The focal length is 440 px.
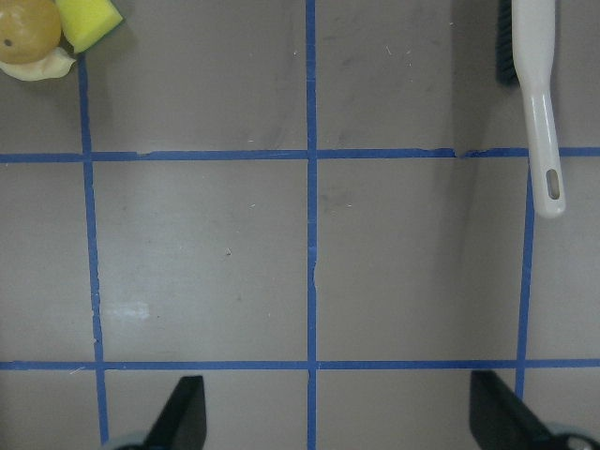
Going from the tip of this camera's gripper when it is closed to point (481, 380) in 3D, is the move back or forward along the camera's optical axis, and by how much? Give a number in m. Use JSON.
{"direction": "back", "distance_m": 0.023}

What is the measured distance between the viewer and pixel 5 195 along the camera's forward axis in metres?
0.478

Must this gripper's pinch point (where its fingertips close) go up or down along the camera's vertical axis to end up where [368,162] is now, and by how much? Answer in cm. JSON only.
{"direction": "up", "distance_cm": 12.7}

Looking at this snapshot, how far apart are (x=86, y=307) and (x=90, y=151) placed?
0.175 meters

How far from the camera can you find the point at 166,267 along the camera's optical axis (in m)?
0.486

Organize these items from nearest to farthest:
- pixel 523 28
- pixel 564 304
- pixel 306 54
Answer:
pixel 523 28 → pixel 306 54 → pixel 564 304

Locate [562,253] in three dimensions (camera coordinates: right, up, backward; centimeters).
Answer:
(28.8, -3.0, -47.9)

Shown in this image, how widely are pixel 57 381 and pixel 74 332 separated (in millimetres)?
65

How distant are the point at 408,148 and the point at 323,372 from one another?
0.883ft

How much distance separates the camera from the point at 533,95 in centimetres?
40.3

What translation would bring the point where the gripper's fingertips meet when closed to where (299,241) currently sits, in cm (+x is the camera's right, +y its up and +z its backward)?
(-1.4, 4.1, -32.0)

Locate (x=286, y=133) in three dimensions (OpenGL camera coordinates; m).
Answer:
(-0.016, 0.099, -0.466)

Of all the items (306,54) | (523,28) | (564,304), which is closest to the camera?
(523,28)

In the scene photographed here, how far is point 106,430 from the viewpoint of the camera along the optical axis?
1.687 ft

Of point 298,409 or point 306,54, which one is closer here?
point 306,54

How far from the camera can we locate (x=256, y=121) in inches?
18.29

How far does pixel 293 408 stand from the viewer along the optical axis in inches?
19.96

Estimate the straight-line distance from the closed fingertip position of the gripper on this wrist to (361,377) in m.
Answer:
0.364

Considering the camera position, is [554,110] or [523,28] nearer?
[523,28]

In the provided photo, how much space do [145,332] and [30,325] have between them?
133 millimetres

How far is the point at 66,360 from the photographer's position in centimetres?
50.2

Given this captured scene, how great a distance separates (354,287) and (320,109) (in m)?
0.198

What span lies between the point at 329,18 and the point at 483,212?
26.3 cm

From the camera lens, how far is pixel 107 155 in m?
0.471

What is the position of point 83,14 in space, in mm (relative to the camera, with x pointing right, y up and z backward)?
(-214, 209, -427)

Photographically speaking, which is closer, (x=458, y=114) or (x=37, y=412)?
(x=458, y=114)

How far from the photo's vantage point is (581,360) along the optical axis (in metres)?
0.495
